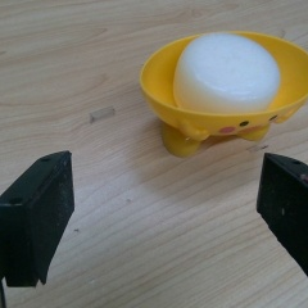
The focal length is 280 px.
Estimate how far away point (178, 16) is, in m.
0.301
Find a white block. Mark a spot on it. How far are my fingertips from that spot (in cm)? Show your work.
Where the fingertips would meet: pixel (162, 172), depth ~ 11.4 cm
White block: pixel (226, 72), depth ~ 16.6 cm
Forward = object depth - fingertip depth = 16.6 - 11.4 = 5.2 cm
Right of the fingertips ~ 4.3 cm
Down from the fingertips ~ -5.6 cm
Distance = sqrt(forward**2 + right**2 + down**2) = sqrt(5.2**2 + 4.3**2 + (-5.6)**2) = 8.8 cm
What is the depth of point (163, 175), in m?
0.199
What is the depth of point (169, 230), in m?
0.179
